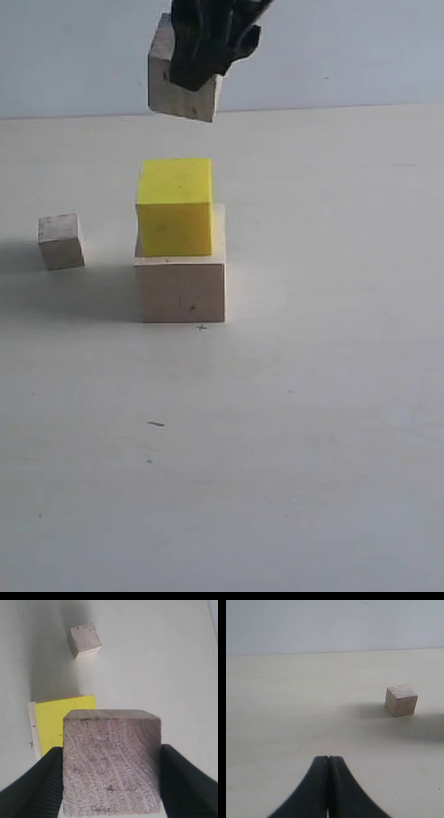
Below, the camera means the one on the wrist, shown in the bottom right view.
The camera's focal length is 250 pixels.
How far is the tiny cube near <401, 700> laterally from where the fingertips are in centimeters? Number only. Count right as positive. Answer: +12.2
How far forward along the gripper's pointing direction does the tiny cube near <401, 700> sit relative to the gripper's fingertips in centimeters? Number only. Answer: 29.5
